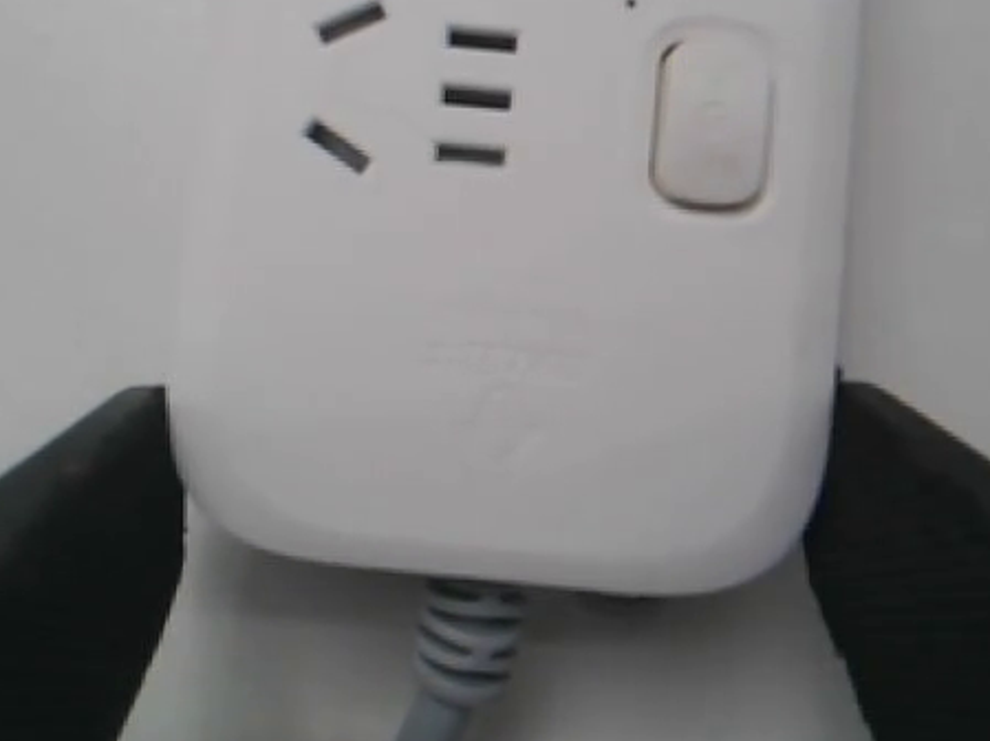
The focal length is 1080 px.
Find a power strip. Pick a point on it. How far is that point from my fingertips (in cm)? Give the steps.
Where the fingertips would meet: pixel (505, 507), depth ≈ 12.0 cm
Power strip: pixel (517, 256), depth ≈ 10.9 cm
Forward = object depth - fingertip depth = 10.9 - 12.0 = -1.1 cm
Right of the fingertips ≈ 0.1 cm
Down from the fingertips ≈ -2.8 cm
Total distance = √(forward² + right² + down²) = √((-1.1)² + 0.1² + (-2.8)²) = 3.0 cm
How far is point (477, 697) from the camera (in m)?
0.117
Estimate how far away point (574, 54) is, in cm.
11.3
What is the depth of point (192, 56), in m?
0.144
